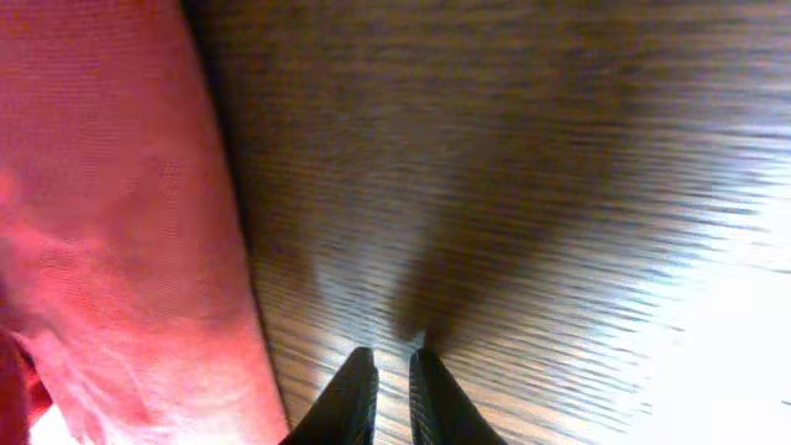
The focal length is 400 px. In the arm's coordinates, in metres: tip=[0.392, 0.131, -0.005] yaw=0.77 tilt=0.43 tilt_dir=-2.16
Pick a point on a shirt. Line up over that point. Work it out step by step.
Shirt: pixel (113, 223)
Where the gripper would land: (398, 354)
Offset right in the picture: about -0.064 m
Offset up in the picture: about 0.032 m
Picture right, in the arm's axes = (cos(yaw), sin(yaw)) = (cos(0.77), sin(0.77)) = (0.718, 0.696)
Picture up, in the arm's axes = (-sin(yaw), cos(yaw)) = (-0.696, 0.718)
Move = offset right * picture right + offset up * picture up = -0.064 * (0.718, 0.696) + 0.032 * (-0.696, 0.718) = (-0.068, -0.022) m
Goal = tip + move = (0.392, 0.131) + (-0.068, -0.022) = (0.324, 0.109) m
Distance to move = sqrt((-0.068)^2 + (-0.022)^2) = 0.071 m
Lined up already (within 0.02 m)? 0.071 >= 0.02, so no
